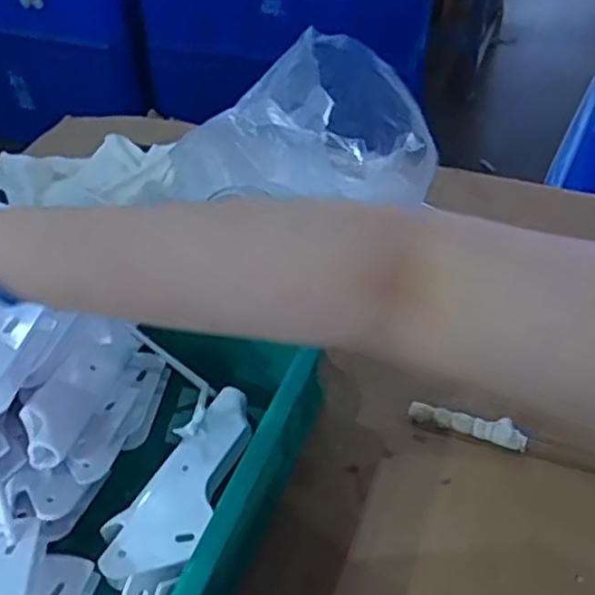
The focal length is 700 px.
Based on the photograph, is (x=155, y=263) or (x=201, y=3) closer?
(x=155, y=263)

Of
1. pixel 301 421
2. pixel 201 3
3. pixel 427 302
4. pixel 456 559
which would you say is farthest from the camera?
pixel 201 3

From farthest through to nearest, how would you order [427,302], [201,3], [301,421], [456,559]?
[201,3] > [301,421] > [456,559] > [427,302]

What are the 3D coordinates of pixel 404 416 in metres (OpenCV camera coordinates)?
(0.079, 0.088, 0.512)

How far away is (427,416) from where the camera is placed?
0.499 m

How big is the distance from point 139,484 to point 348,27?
1.457 meters

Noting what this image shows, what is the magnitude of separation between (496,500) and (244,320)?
22.5cm

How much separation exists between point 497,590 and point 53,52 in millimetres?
1875

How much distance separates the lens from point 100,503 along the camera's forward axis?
1.560 ft

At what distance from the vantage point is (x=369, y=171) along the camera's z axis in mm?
660

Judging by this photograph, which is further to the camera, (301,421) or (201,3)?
(201,3)

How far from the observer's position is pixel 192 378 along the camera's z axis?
0.518 meters

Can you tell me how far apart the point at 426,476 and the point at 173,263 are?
24.6 centimetres

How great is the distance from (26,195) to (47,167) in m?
0.051

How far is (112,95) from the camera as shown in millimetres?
1987

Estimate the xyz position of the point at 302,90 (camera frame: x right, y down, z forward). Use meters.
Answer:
(0.005, -0.197, 0.670)

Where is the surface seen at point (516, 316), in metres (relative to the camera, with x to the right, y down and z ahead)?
(0.097, 0.008, 0.305)

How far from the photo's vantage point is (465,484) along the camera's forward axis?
46.5cm

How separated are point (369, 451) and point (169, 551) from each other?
0.151m

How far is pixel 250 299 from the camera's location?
34.2cm

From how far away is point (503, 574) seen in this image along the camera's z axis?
0.420 meters

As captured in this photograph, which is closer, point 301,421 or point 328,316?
point 328,316

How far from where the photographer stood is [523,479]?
46.3cm
